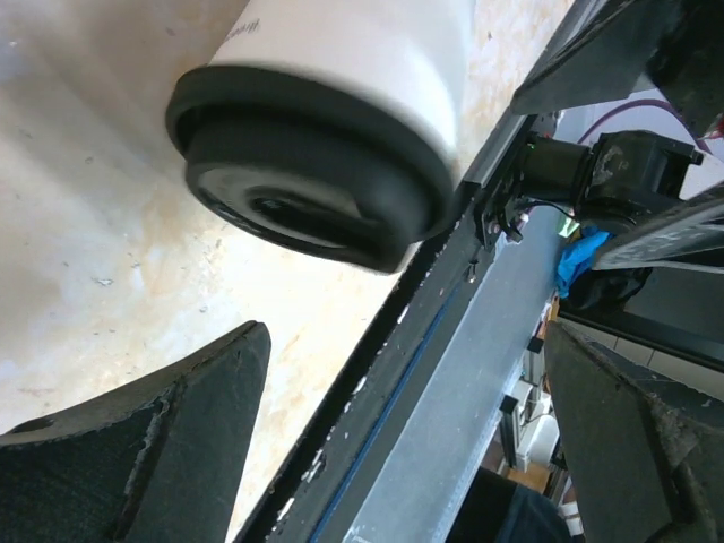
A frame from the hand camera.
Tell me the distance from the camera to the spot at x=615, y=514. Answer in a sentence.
The distance between the lens and the spot at x=615, y=514 is 3.7 inches.
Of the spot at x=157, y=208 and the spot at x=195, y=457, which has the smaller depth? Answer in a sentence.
For the spot at x=157, y=208 versus the spot at x=195, y=457, closer to the camera is the spot at x=195, y=457.
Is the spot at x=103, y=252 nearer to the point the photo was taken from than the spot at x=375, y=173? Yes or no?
no
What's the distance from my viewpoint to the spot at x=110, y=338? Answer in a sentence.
In camera coordinates, the spot at x=110, y=338 has a depth of 7.0 inches.
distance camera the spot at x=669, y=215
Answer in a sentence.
From the lens, the spot at x=669, y=215 is about 6.4 inches away.
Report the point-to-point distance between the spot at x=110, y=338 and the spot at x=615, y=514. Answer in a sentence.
The straight-line distance between the spot at x=110, y=338 and the spot at x=615, y=514 is 6.5 inches.
